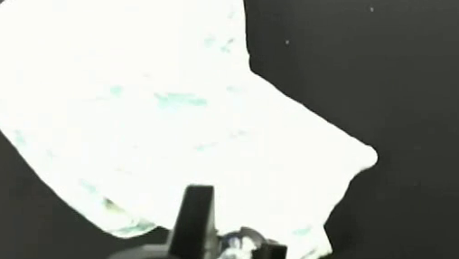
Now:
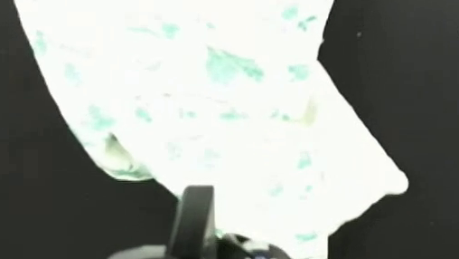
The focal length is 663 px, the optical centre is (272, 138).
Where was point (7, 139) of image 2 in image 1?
[25, 238]
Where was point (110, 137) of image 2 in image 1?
[105, 200]
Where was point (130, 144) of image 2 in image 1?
[123, 202]
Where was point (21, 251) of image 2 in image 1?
out of view
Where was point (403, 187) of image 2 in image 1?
[373, 160]
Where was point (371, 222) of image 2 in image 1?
[357, 205]
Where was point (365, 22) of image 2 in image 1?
[288, 29]
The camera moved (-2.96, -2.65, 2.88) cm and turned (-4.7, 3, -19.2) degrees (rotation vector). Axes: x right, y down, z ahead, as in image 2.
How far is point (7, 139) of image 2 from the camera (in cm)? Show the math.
In image 1: (25, 238)
Lens distortion: small
Corrected for the turn = (25, 238) rotated by (4.7, -3, 19.2) degrees = (-24, 92)
Disparity in y = 92 - 139 = -47 px
Pixels from centre = 92 - 138 = -46 px
Depth = (focal length * move down - pixels from centre * move ahead) / disparity = (663 * (-2.65) - (-46) * 2.88) / (-47) = (-1756.95 - (-132.48)) / (-47) = -1624.47 / (-47) = 34.6 cm
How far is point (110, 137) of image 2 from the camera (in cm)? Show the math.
In image 1: (105, 200)
Lens distortion: small
Corrected for the turn = (105, 200) rotated by (4.7, -3, 19.2) degrees = (66, 82)
Disparity in y = 82 - 137 = -55 px
Pixels from centre = 82 - 138 = -56 px
Depth = (focal length * move down - pixels from centre * move ahead) / disparity = (663 * (-2.65) - (-56) * 2.88) / (-55) = (-1756.95 - (-161.28)) / (-55) = -1595.67 / (-55) = 29.0 cm
